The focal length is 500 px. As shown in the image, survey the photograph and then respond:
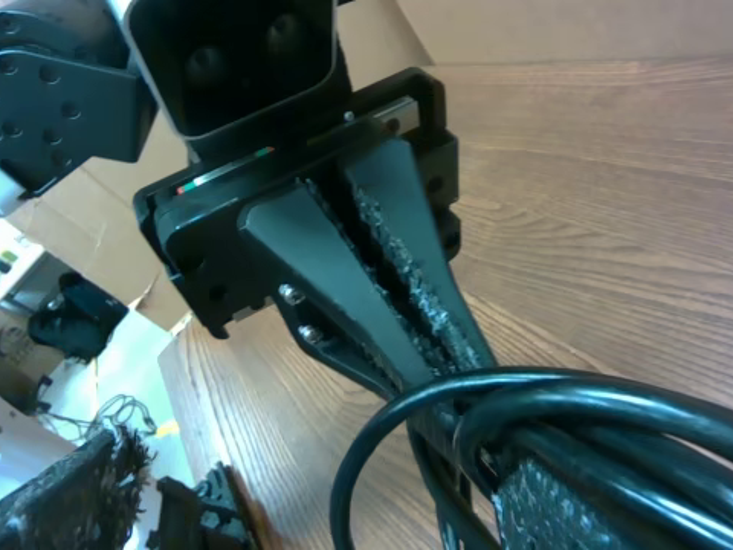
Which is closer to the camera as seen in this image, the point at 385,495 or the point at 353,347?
the point at 353,347

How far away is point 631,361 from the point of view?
43.5 cm

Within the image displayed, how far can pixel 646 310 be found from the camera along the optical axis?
0.454m

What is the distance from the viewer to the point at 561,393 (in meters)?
0.078

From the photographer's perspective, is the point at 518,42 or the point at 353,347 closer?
the point at 353,347

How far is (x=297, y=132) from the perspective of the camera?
5.62 inches

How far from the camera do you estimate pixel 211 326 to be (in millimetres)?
168

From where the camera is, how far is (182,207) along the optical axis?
0.427 ft

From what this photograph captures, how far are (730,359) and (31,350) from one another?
401.1cm

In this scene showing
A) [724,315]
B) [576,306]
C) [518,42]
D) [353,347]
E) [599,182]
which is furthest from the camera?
[518,42]

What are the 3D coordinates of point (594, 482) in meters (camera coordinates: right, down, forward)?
(0.032, 0.029, 0.072)

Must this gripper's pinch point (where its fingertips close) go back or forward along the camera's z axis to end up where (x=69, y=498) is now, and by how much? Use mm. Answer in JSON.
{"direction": "back", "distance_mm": 30}

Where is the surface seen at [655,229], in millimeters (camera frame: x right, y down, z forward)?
(277, -44, 498)

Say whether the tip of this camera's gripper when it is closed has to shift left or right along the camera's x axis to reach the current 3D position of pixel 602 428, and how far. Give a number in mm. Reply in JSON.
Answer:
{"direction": "right", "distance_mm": 43}

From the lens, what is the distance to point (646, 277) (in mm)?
473

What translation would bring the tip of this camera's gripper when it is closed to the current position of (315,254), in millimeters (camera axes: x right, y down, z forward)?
(-5, -39, 26)

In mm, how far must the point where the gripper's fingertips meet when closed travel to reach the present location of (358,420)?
491

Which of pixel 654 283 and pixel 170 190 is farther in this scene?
pixel 654 283

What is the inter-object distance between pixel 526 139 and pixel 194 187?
25.23 inches

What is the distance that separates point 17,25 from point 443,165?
156 mm

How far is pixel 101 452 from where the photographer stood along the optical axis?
0.250ft

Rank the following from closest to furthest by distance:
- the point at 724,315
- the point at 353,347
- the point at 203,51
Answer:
the point at 203,51, the point at 353,347, the point at 724,315

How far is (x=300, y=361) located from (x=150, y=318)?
0.420 meters

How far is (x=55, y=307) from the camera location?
128.74 inches

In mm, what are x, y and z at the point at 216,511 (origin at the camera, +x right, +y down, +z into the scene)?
(-174, 273, 560)

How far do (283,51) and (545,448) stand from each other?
0.093 metres

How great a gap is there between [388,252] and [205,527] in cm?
47.8
